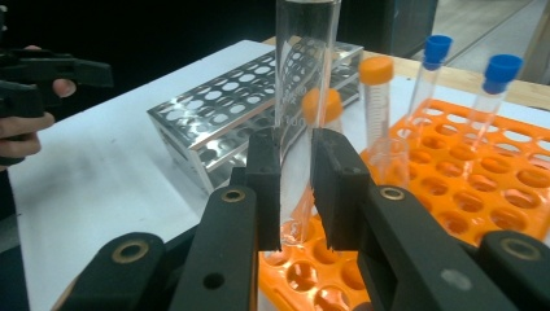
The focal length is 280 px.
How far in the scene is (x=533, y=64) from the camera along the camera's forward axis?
3.990ft

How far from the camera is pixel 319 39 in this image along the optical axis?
71 mm

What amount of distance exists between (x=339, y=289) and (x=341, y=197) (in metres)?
0.10

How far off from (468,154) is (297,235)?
0.599 feet

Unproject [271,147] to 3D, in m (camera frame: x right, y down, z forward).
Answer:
(-0.001, -0.003, 0.089)

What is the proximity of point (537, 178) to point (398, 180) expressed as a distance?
0.299 ft

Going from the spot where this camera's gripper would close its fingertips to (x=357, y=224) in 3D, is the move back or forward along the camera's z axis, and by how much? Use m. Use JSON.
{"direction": "back", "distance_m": 0.033}

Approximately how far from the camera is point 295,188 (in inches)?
3.74

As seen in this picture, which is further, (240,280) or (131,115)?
(131,115)

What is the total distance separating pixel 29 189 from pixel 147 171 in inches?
6.07

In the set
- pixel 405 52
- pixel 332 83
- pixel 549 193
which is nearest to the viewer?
pixel 549 193

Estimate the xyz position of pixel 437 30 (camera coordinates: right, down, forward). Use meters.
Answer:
(1.317, -1.008, 2.256)

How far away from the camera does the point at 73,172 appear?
363mm

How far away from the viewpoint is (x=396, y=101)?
0.37 m

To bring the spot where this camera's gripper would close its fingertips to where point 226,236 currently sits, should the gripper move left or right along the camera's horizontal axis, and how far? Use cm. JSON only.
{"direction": "left", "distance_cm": 1.9}

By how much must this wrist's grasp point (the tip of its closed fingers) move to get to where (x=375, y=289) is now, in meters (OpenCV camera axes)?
(0.016, 0.026, -0.043)

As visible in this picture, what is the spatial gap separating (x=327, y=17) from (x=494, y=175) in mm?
197

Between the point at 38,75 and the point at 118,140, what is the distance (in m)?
0.14

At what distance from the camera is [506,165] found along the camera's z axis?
204 millimetres

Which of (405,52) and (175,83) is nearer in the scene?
(175,83)

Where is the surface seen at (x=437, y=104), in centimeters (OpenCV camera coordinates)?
(16.0, -5.0, 27.5)

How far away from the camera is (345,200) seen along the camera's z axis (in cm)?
7.7

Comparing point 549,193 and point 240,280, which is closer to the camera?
point 240,280

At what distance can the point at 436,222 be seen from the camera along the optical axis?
6.2 centimetres

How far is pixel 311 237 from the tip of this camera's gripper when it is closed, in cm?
8.7

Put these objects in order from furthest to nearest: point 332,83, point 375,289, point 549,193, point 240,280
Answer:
1. point 332,83
2. point 549,193
3. point 375,289
4. point 240,280

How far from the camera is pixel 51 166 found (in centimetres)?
38.2
